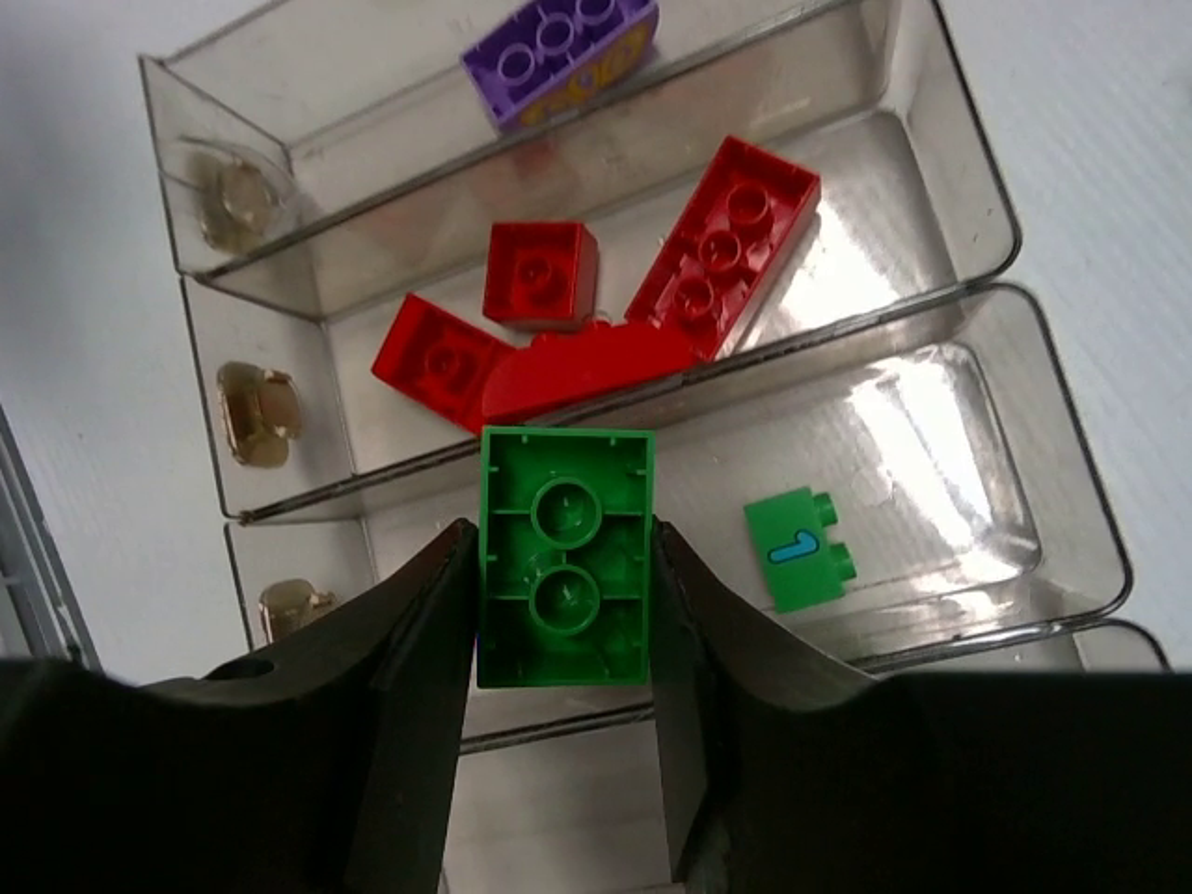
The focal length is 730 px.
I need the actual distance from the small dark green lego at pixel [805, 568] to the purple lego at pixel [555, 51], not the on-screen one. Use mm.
183
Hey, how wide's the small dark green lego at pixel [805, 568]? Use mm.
19
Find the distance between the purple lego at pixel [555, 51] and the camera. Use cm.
24
